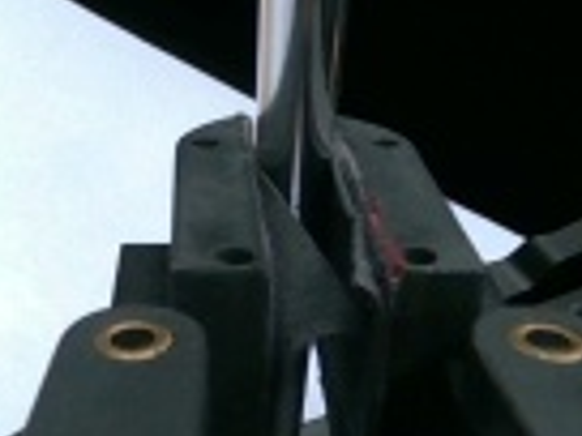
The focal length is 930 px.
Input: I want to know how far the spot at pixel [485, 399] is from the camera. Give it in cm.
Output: 7.3 cm
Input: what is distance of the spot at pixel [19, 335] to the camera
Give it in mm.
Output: 284 mm
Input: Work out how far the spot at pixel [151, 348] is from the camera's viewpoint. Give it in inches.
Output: 2.9 in
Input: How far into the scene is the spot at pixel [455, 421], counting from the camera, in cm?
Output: 8.2 cm
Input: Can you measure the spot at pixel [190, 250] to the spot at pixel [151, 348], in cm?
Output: 1.3 cm
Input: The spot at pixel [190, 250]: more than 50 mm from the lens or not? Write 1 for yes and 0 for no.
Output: 1
